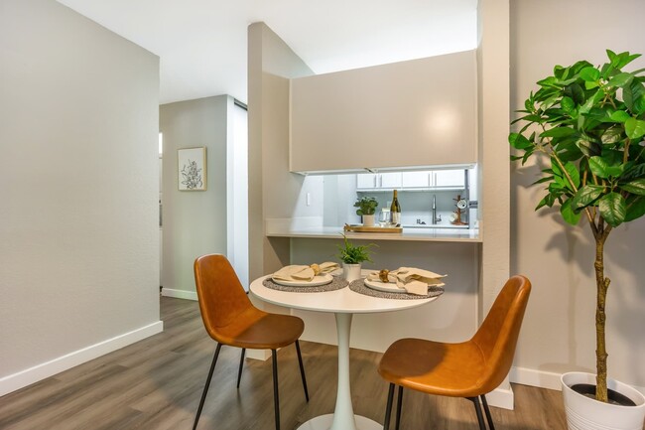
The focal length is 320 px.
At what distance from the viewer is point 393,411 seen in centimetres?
181

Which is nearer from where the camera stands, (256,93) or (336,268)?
(336,268)

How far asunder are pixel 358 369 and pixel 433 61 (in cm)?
228

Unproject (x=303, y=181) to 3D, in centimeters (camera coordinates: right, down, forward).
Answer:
(-19, -33, 307)

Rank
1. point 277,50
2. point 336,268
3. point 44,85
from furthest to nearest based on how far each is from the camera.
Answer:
point 277,50 → point 44,85 → point 336,268

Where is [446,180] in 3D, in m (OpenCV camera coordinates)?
(1.66, -0.47, 4.28)

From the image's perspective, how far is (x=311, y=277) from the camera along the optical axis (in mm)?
1493

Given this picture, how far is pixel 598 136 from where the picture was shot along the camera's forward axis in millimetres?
1467

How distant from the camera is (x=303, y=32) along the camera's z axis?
8.51 ft

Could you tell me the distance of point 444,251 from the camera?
238cm

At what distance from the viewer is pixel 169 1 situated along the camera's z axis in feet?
7.27

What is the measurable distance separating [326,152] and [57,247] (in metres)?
2.07

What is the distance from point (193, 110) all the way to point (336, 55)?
213cm

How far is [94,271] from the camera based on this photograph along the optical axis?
247 cm

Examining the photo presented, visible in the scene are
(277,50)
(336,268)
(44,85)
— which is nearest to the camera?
(336,268)

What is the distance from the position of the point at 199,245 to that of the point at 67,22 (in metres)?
2.55

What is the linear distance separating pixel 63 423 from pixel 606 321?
10.4 ft

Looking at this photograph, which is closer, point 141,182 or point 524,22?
point 524,22

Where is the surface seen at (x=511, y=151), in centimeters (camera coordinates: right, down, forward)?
(124, -42, 210)

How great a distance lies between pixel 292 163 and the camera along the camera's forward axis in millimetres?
2775

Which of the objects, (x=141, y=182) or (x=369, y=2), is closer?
(x=369, y=2)

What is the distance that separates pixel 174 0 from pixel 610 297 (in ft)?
11.3

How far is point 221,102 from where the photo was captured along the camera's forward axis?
157 inches
